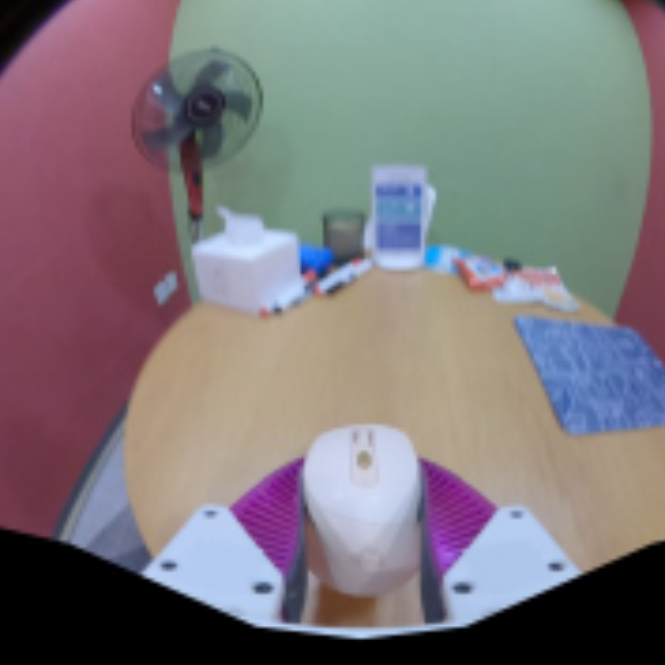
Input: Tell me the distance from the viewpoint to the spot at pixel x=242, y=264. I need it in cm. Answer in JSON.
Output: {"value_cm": 46.0}
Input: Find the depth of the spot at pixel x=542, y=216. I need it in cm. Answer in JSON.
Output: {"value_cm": 118.8}
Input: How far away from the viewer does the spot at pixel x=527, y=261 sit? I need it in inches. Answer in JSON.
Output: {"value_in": 52.1}
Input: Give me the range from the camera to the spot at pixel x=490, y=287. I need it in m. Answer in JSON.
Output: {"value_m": 0.551}
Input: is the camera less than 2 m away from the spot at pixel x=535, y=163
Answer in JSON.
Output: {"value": true}
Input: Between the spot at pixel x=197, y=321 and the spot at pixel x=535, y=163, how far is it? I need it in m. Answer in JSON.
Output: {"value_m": 1.405}
